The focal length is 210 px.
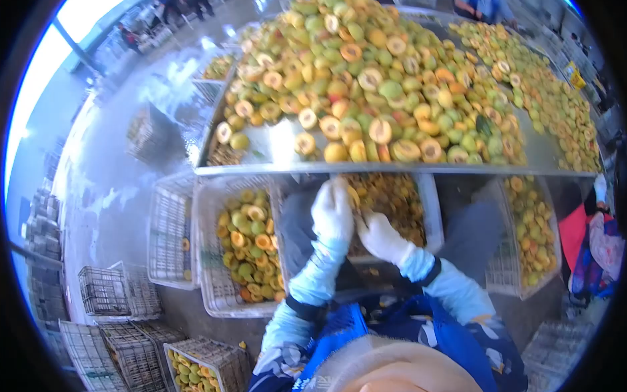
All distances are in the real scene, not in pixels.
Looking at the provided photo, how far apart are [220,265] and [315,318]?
0.583 meters

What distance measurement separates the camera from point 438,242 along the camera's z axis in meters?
0.538

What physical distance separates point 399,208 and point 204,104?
4.942ft

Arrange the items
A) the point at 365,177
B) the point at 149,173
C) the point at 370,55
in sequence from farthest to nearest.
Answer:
the point at 149,173 → the point at 365,177 → the point at 370,55

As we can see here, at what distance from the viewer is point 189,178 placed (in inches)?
32.93

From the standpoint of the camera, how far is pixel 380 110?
511mm

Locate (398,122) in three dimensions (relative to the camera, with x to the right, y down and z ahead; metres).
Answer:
(0.225, -0.194, 0.487)

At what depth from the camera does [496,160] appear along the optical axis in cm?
38.8

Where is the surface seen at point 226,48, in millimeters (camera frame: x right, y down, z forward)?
(-672, -1115, 1159)

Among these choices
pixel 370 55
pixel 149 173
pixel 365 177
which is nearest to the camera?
pixel 370 55

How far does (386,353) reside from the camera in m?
0.184

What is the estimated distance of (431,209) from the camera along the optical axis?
585mm

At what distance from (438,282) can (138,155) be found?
191.4cm

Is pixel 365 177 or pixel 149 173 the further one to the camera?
pixel 149 173

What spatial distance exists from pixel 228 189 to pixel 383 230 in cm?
67.8

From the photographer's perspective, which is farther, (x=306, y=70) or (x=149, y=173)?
(x=149, y=173)

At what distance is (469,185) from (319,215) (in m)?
0.820

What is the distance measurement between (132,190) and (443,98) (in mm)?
1954

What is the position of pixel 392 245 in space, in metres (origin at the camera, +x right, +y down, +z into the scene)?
(0.137, 0.087, 0.334)

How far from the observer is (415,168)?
1.499ft

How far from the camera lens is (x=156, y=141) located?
1205 millimetres

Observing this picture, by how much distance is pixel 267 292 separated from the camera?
78.6cm
